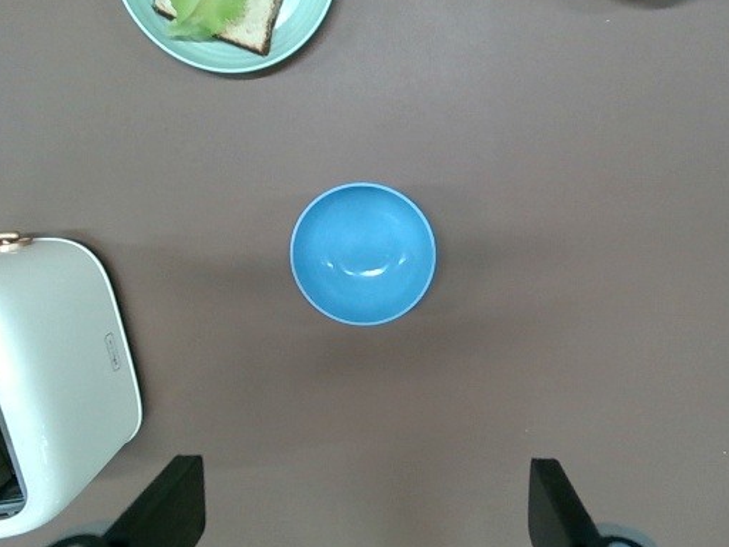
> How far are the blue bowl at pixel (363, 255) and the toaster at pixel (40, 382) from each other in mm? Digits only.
292
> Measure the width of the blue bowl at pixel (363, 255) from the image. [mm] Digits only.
133
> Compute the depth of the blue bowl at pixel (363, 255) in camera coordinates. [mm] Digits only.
551
